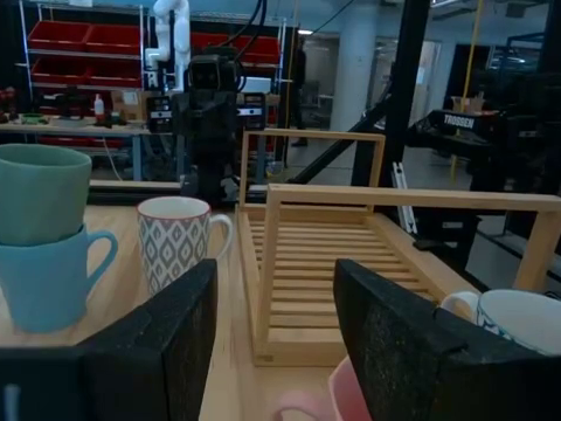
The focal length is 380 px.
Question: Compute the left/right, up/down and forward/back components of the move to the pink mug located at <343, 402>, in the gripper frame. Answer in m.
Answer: The fingertips will meet the pink mug located at <343, 402> after a gripper-frame move of 0.047m right, 0.129m down and 0.078m forward.

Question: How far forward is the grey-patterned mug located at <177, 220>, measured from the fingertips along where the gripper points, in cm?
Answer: The grey-patterned mug located at <177, 220>: 28.3cm.

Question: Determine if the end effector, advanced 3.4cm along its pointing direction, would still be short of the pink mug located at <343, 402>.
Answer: Yes.

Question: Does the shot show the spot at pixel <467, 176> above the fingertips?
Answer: Yes.

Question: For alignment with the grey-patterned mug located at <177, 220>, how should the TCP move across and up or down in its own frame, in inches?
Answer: To center the grey-patterned mug located at <177, 220> on the tool axis, the gripper moves 3.4in left and 3.5in down.

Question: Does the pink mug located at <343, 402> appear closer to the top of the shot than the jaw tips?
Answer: No.

